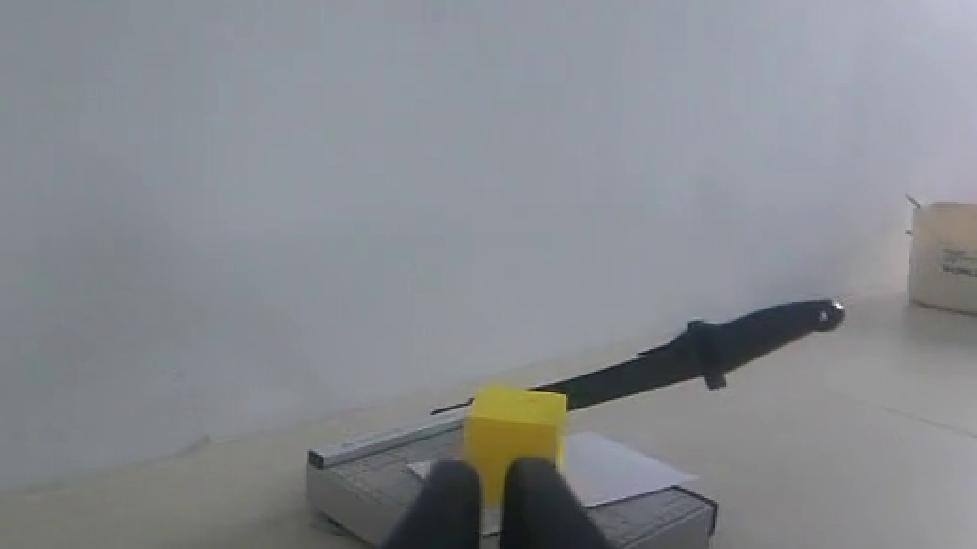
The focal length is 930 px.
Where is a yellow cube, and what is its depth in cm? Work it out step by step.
Position in the image: (512, 425)
Edge pixels: (464, 442), (561, 455)
Apparent span = sqrt((561 - 464)^2 + (455 - 442)^2) = 98 px
Actual span ≈ 6.3 cm
Depth = focal length * actual span / apparent span = 930 * 6.3 / 98 = 59.8 cm
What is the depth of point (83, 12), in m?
0.620
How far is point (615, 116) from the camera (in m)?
0.979
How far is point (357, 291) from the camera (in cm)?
82.2
